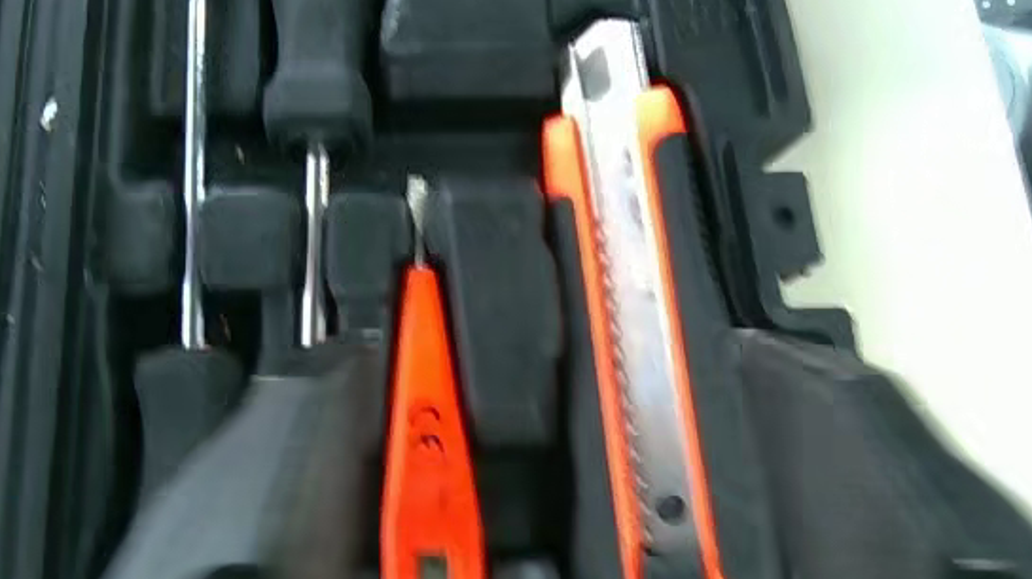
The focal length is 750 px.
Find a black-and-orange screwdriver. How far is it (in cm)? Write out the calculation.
Location: (434, 568)
Edge pixels: (387, 460), (470, 458)
Size in pixels = √((470 − 387)² + (460 − 458)²) = 83 px
True size ≈ 1.4 cm
Distance = focal length × true size / size in pixels = 750 × 1.4 / 83 = 12.7 cm
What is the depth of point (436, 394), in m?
0.134
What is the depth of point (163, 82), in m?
0.149
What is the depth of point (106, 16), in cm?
14.6
